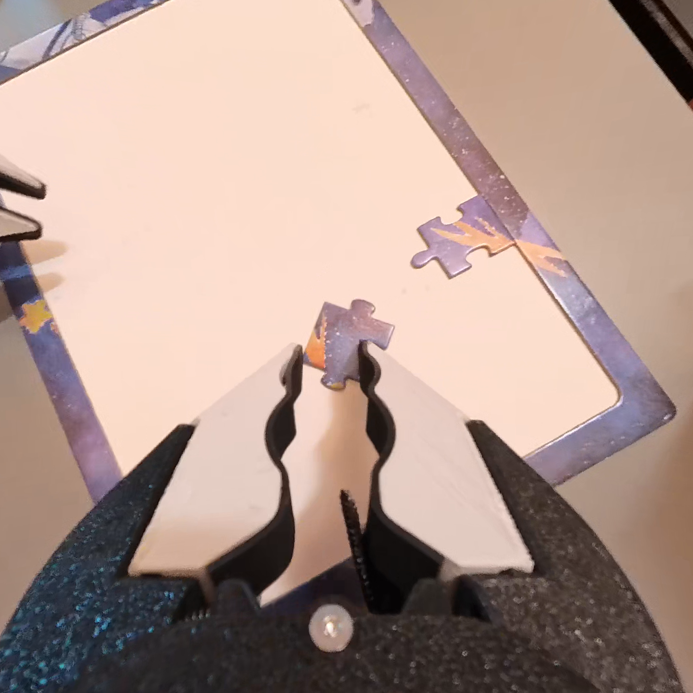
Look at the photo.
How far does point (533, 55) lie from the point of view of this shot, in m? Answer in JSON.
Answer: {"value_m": 0.195}
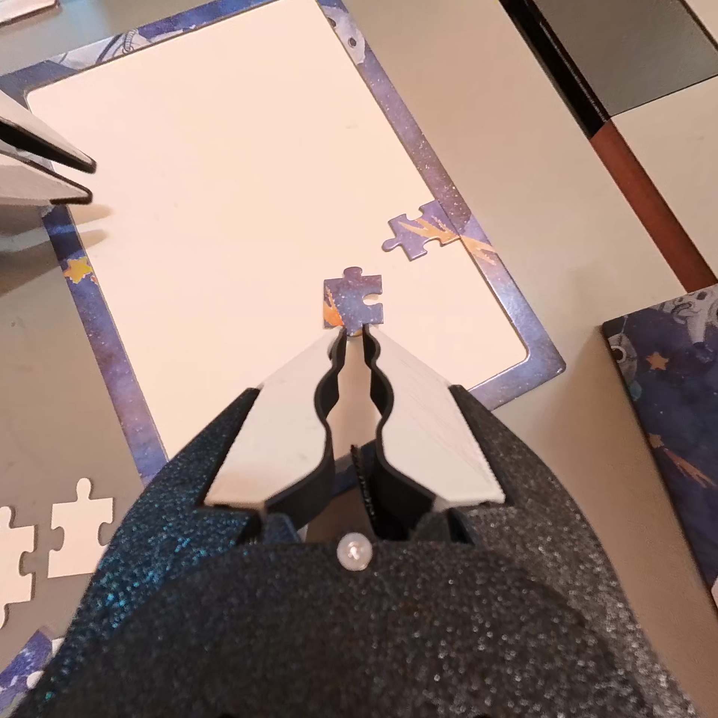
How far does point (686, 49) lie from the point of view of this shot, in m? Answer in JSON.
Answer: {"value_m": 0.195}
